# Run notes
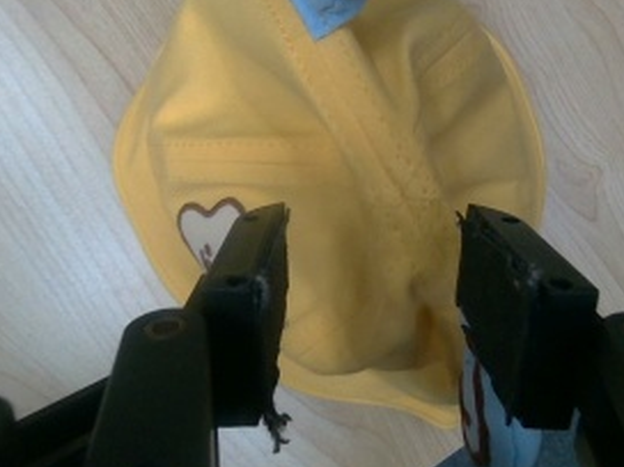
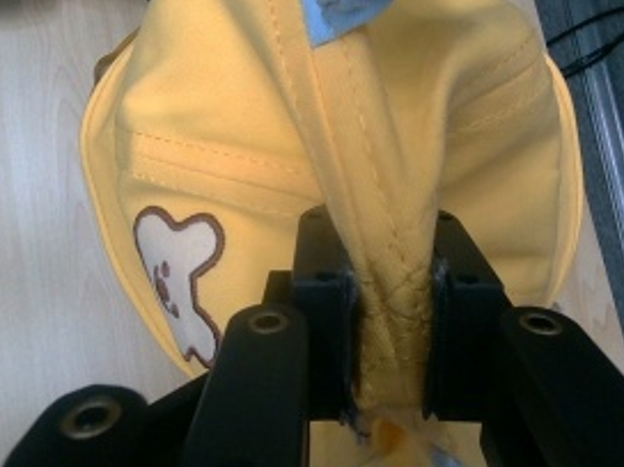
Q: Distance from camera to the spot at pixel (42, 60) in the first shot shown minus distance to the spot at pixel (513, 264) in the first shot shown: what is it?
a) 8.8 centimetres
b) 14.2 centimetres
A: b
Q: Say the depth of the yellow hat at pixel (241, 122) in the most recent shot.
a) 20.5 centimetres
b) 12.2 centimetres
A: b
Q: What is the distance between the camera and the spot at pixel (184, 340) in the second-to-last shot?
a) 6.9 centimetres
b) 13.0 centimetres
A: a
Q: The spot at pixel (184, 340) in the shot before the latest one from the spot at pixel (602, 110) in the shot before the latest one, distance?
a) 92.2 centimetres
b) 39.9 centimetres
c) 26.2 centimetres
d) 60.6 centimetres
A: c
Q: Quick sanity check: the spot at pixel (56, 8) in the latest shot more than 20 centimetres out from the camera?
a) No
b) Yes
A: b
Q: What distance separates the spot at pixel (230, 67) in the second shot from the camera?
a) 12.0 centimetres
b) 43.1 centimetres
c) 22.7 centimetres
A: a
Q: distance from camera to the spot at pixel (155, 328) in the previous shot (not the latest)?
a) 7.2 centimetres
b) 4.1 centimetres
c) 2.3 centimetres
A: a
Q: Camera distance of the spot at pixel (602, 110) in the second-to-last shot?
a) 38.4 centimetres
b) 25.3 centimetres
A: b
